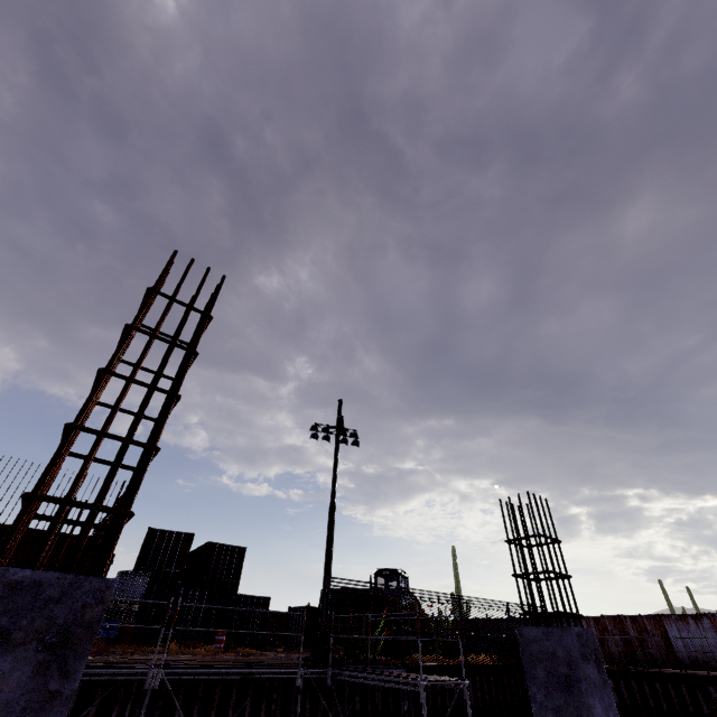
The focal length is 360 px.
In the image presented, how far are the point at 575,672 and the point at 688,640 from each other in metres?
22.8

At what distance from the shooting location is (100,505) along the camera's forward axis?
1.99m

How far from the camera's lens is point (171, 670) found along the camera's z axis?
861 cm

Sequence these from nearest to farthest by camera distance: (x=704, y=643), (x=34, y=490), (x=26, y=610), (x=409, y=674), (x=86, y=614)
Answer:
(x=26, y=610) < (x=86, y=614) < (x=34, y=490) < (x=409, y=674) < (x=704, y=643)

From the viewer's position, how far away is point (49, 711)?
1527 mm

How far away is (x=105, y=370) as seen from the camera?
7.68 ft

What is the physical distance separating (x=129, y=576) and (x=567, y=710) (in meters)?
18.7

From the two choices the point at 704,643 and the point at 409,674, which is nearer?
the point at 409,674

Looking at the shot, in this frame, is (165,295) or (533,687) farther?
(533,687)

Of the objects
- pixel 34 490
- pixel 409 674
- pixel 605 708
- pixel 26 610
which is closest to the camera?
pixel 26 610

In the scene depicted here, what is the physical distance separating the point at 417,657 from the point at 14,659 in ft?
59.5

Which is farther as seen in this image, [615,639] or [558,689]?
[615,639]

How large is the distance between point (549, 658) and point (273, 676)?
30.0ft

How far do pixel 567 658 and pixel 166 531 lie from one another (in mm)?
21478

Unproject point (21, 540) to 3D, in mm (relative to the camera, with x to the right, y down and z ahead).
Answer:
(-11951, 6463, 12727)

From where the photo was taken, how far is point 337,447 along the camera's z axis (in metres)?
18.6

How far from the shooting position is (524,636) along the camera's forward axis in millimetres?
4152

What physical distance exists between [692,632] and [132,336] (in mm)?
27506

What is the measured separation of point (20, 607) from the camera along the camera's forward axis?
162cm

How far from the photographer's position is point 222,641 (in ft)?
56.1

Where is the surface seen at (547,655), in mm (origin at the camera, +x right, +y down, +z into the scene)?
(2059, 3244, 3910)

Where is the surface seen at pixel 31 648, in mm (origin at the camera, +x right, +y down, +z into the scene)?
(-1440, 1277, 1581)

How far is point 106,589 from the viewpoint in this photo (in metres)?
1.82
